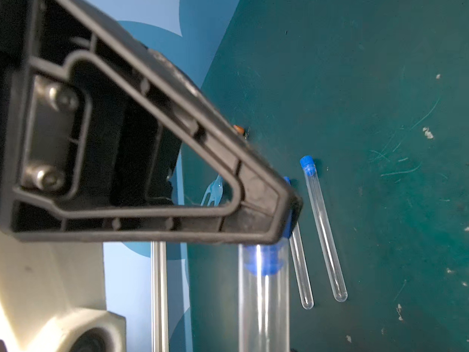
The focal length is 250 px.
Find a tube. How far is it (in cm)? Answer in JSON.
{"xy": [308, 163], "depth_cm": 29.8}
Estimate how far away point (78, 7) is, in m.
0.060
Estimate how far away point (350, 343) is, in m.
0.243
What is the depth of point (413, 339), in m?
0.199
